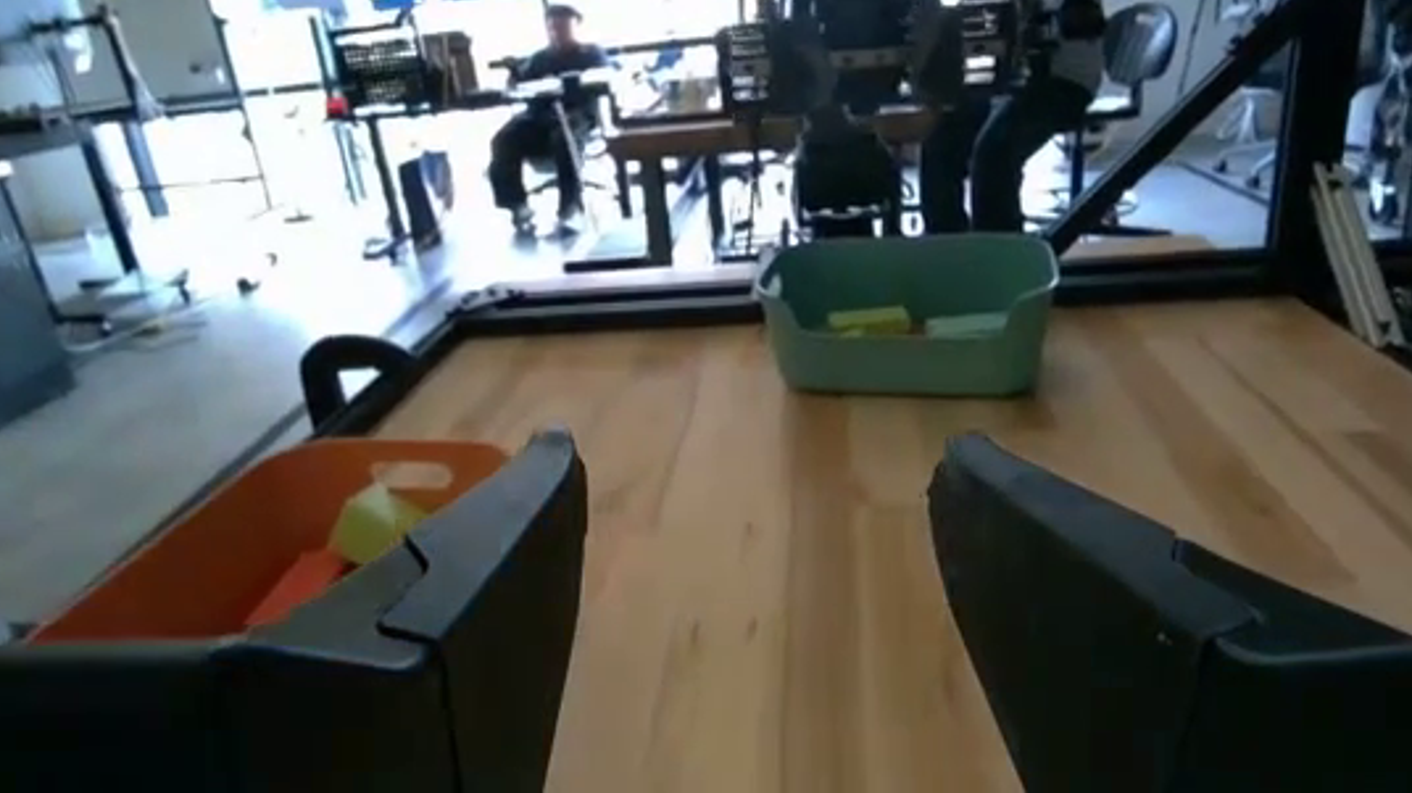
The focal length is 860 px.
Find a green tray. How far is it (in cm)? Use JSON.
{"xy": [976, 277], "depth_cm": 67.9}
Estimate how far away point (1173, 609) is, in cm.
6.2
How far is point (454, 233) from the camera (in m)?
4.144
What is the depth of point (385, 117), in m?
3.487
